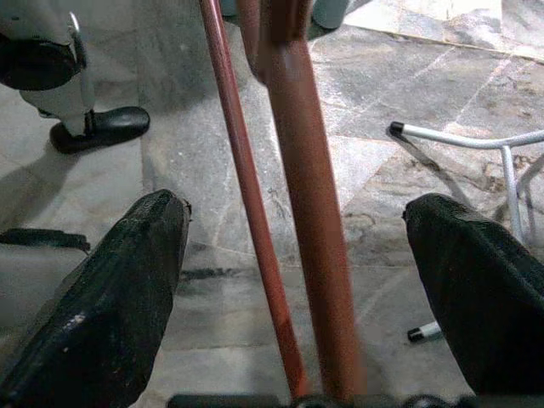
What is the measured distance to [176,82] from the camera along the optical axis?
2.490ft

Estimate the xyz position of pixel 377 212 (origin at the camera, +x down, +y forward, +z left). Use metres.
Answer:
(0.030, 0.813, -0.249)

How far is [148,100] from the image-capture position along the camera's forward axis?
740mm

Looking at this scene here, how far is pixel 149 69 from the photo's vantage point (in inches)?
29.62

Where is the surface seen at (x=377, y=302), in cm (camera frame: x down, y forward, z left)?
(23.2, 78.2, -24.0)

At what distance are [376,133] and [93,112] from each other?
2.053 ft

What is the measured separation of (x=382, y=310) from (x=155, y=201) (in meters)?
0.792

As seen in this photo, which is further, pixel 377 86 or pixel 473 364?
pixel 377 86

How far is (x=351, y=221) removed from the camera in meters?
0.795

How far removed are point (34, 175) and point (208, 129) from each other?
35.6 cm

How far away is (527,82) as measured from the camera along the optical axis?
0.961 meters

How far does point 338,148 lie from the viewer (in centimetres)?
81.6

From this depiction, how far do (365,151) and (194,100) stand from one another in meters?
0.416

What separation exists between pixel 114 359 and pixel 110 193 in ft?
2.314

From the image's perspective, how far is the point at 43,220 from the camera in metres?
0.667

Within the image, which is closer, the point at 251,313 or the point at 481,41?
the point at 251,313

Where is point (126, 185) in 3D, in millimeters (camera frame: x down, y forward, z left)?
(-30, 705, 301)

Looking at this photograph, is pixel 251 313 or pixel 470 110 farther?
pixel 470 110

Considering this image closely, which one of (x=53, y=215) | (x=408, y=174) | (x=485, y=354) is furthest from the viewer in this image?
(x=408, y=174)

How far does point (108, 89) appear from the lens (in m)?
0.728

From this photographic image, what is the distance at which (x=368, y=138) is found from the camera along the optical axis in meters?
0.837

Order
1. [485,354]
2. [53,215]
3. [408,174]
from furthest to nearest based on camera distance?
[408,174], [53,215], [485,354]

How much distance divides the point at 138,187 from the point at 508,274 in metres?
0.722
